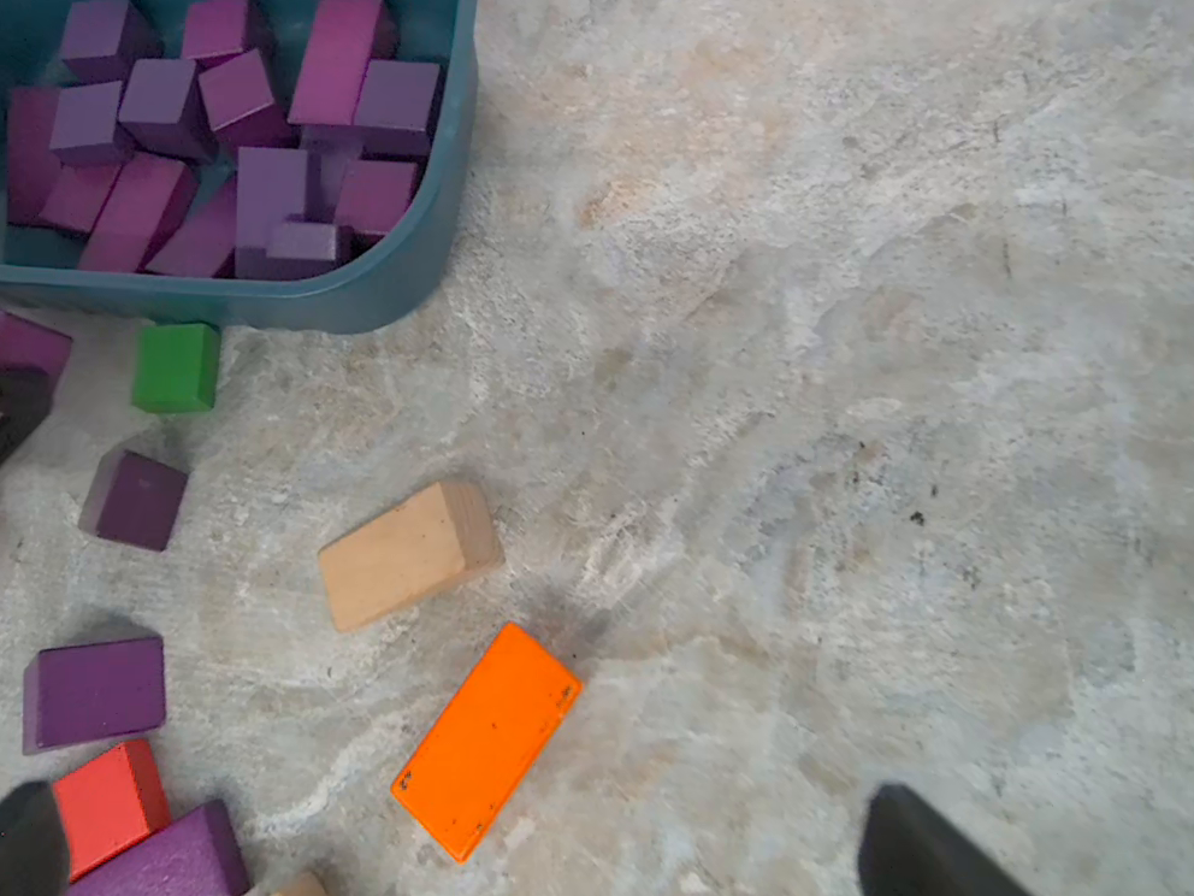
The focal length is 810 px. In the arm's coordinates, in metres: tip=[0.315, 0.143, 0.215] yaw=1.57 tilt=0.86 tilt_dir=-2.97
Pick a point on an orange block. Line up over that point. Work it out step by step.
Orange block: pixel (455, 784)
Where the gripper would land: (596, 755)
Offset right in the image ~ -0.043 m
Offset up in the image ~ -0.008 m
Image right, in the arm's axes = (cos(yaw), sin(yaw)) = (cos(1.57), sin(1.57)) = (0.001, 1.000)
Image up, in the arm's axes = (-sin(yaw), cos(yaw)) = (-1.000, 0.001)
Move = offset right * image right + offset up * image up = -0.043 * (0.001, 1.000) + (-0.008) * (-1.000, 0.001) = (0.008, -0.043) m
New position = tip + move = (0.315, 0.143) + (0.008, -0.043) = (0.323, 0.100) m
Length of the move = sqrt(0.008**2 + (-0.043)**2) = 0.044 m
Lined up to begin with (within 0.02 m)? 0.044 >= 0.02, so no
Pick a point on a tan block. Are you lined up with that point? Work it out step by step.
Tan block: pixel (424, 549)
Where the gripper would land: (596, 755)
Offset right in the image ~ -0.058 m
Offset up in the image ~ 0.062 m
Image right, in the arm's axes = (cos(yaw), sin(yaw)) = (cos(1.57), sin(1.57)) = (0.001, 1.000)
Image up, in the arm's axes = (-sin(yaw), cos(yaw)) = (-1.000, 0.001)
Move = offset right * image right + offset up * image up = -0.058 * (0.001, 1.000) + 0.062 * (-1.000, 0.001) = (-0.062, -0.058) m
New position = tip + move = (0.315, 0.143) + (-0.062, -0.058) = (0.253, 0.085) m
Length of the move = sqrt((-0.062)**2 + (-0.058)**2) = 0.085 m
Lined up (within 0.02 m)? 0.085 >= 0.02, so no
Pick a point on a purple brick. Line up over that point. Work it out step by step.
Purple brick: pixel (183, 874)
Where the gripper would land: (596, 755)
Offset right in the image ~ -0.140 m
Offset up in the image ~ -0.037 m
Image right, in the arm's axes = (cos(yaw), sin(yaw)) = (cos(1.57), sin(1.57)) = (0.001, 1.000)
Image up, in the arm's axes = (-sin(yaw), cos(yaw)) = (-1.000, 0.001)
Move = offset right * image right + offset up * image up = -0.140 * (0.001, 1.000) + (-0.037) * (-1.000, 0.001) = (0.037, -0.140) m
New position = tip + move = (0.315, 0.143) + (0.037, -0.140) = (0.352, 0.003) m
Length of the move = sqrt(0.037**2 + (-0.140)**2) = 0.145 m
Lined up to begin with (within 0.02 m)? 0.145 >= 0.02, so no
